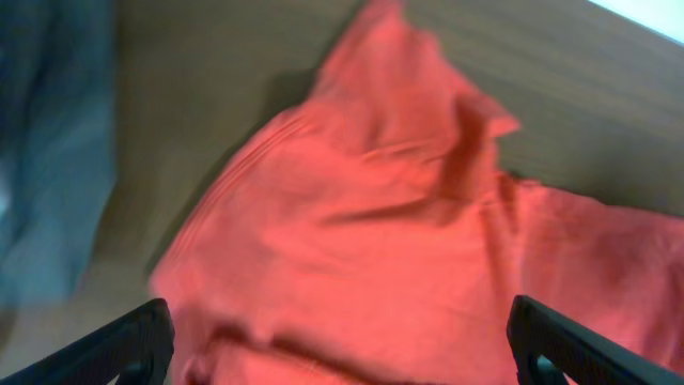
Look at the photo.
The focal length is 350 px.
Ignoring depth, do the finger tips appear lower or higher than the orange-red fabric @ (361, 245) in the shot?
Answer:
lower
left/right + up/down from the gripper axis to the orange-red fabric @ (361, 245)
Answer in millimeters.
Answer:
right 16; down 94
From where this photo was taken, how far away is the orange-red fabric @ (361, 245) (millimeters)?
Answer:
289
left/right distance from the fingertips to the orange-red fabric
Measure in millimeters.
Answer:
right 16
